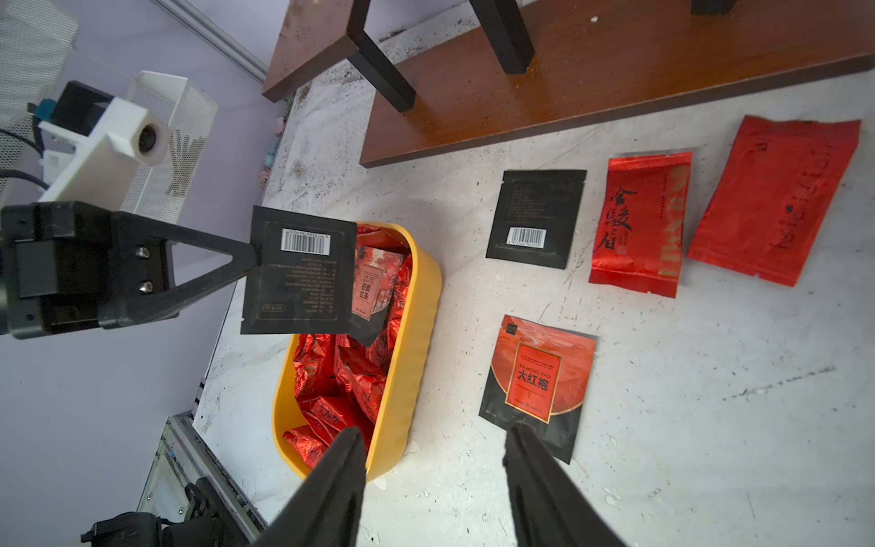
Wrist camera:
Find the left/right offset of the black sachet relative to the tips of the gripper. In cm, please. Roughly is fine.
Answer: left by 10
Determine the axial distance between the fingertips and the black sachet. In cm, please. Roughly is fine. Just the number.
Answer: 15
